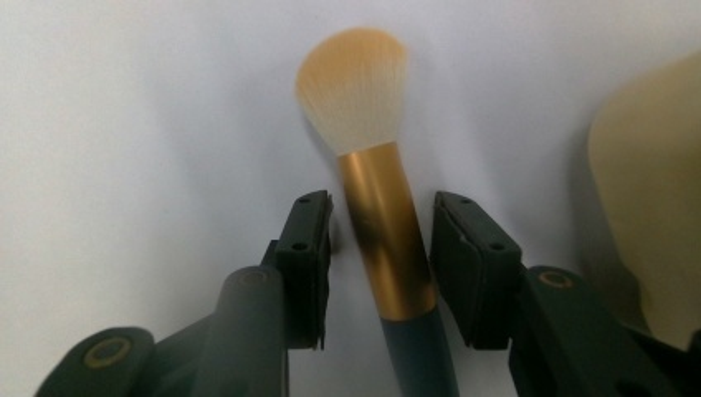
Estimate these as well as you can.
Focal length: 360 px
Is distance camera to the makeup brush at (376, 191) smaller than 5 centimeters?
no
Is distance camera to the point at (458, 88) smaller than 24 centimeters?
yes
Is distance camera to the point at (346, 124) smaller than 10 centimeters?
yes
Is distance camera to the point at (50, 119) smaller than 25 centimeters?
yes
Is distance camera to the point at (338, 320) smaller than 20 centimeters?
yes
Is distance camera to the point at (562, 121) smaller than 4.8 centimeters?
no
